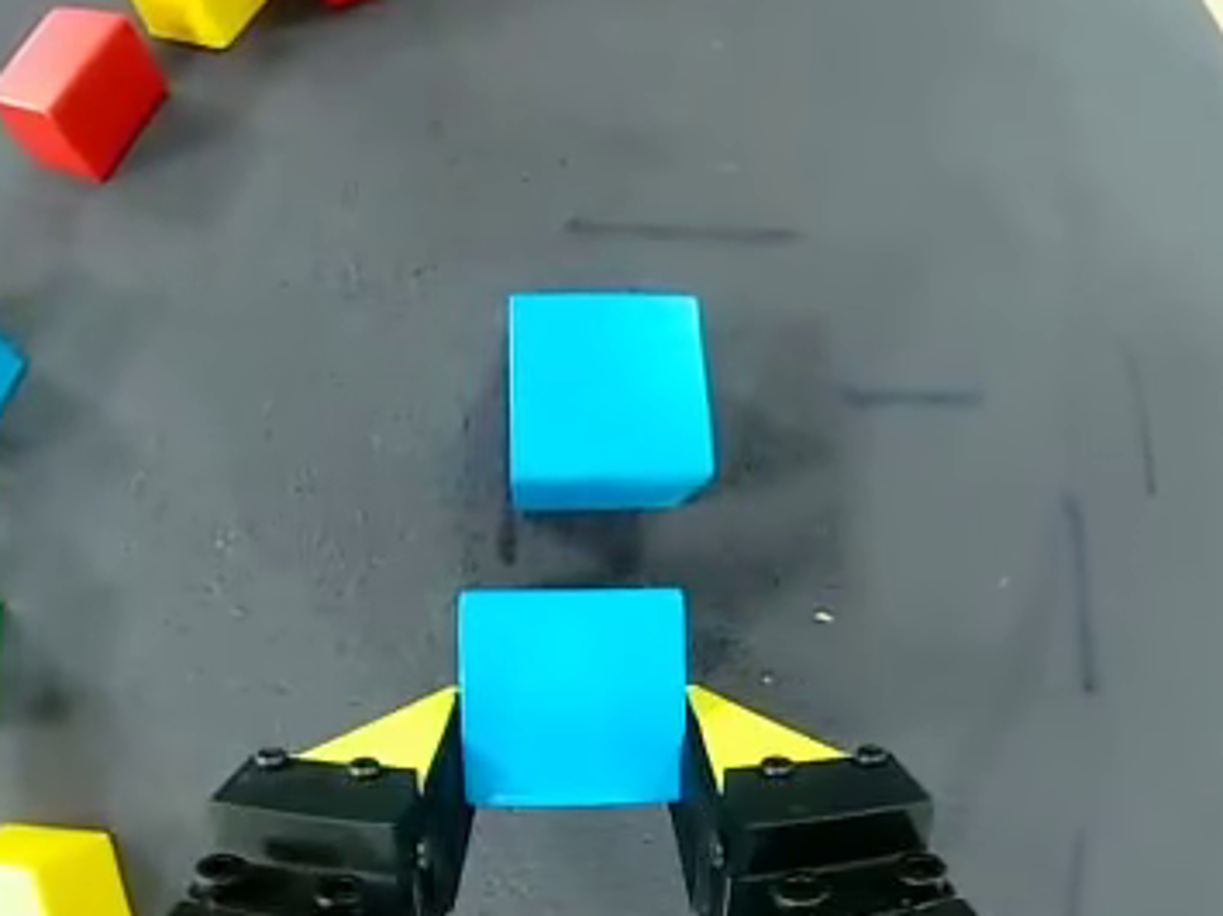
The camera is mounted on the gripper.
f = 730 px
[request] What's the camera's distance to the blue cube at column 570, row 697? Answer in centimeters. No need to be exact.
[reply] 9 cm.
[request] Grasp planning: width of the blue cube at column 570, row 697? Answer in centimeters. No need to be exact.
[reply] 3 cm.
